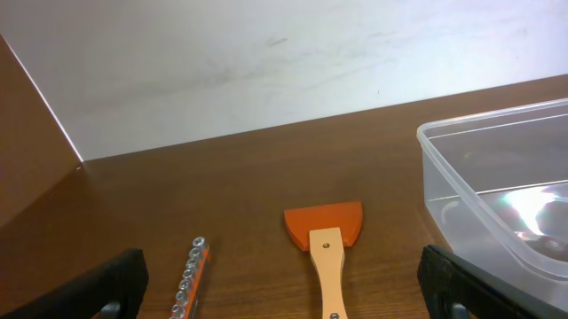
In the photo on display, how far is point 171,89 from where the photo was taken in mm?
604

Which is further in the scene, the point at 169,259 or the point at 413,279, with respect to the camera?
the point at 169,259

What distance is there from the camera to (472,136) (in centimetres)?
29.4

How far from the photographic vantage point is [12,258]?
408 millimetres

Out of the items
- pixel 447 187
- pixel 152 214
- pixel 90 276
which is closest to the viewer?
pixel 90 276

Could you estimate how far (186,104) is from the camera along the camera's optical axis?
0.62m

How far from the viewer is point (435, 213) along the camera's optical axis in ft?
1.02

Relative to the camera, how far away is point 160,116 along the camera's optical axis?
0.63 metres

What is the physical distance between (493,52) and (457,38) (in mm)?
80

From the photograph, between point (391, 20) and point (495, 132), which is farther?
point (391, 20)

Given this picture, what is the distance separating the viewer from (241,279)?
11.82 inches

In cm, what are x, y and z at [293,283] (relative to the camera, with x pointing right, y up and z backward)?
(0.8, -12.2, -28.4)

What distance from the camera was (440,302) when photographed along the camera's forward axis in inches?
3.30

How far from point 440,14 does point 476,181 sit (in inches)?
14.12

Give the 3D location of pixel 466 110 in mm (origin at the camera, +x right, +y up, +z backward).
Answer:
(334, 92, -527)

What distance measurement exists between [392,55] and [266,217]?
40.7 cm

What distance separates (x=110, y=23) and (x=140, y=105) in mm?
165

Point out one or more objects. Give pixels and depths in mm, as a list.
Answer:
- scraper (326, 244): 299 mm
